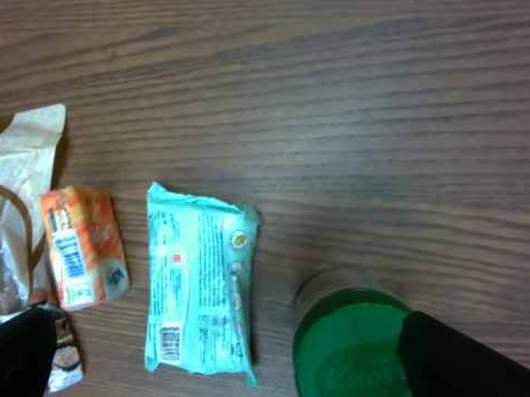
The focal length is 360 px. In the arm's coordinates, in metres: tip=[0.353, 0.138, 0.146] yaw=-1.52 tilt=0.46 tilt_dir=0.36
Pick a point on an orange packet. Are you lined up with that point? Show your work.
Orange packet: at (89, 268)
Where the gripper would land: (264, 250)
Error right in the picture ≈ -0.104 m
Error up in the picture ≈ -0.008 m
Picture right, in the arm's axes = (cos(yaw), sin(yaw)) = (cos(-1.52), sin(-1.52)) = (0.051, -0.999)
Picture up, in the arm's axes = (-sin(yaw), cos(yaw)) = (0.999, 0.051)
Move = error right * picture right + error up * picture up = -0.104 * (0.051, -0.999) + (-0.008) * (0.999, 0.051) = (-0.013, 0.103) m
Goal = tip + move = (0.353, 0.138) + (-0.013, 0.103) = (0.340, 0.241) m
Length of the move = sqrt((-0.013)^2 + 0.103^2) = 0.104 m
Lined up (within 0.02 m)? 0.104 >= 0.02, so no
